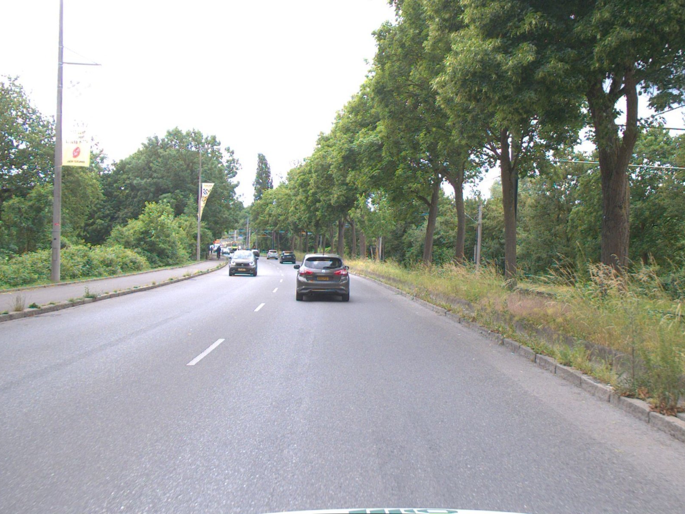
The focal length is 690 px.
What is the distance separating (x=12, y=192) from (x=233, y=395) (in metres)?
54.5

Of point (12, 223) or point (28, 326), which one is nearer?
point (28, 326)

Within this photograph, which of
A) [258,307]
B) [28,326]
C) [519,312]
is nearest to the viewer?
[519,312]

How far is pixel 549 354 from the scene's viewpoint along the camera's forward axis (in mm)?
10123

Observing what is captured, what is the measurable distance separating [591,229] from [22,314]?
1608 inches

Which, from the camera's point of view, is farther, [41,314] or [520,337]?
[41,314]

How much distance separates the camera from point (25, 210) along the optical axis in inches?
1977

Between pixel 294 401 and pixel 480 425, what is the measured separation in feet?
6.49

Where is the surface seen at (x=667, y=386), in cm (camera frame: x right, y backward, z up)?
(310, -649, -118)

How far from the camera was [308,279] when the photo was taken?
21.9 m

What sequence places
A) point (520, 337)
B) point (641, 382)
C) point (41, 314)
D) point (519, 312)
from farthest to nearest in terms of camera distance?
point (41, 314) → point (519, 312) → point (520, 337) → point (641, 382)

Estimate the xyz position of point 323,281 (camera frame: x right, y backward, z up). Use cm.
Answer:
(-61, -2168, -73)

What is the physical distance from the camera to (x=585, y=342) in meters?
9.40

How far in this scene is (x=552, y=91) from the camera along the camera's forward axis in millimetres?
10748

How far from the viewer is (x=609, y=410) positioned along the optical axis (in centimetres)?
712

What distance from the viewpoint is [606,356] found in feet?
28.7

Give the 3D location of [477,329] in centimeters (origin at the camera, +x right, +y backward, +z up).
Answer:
(289, -1474, -147)

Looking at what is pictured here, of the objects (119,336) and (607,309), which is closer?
(607,309)

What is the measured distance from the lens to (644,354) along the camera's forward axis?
688 cm

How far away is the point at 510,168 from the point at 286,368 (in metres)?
15.4

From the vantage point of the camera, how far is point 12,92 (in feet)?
170

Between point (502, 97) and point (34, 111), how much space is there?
184ft

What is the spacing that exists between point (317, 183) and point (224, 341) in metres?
53.9
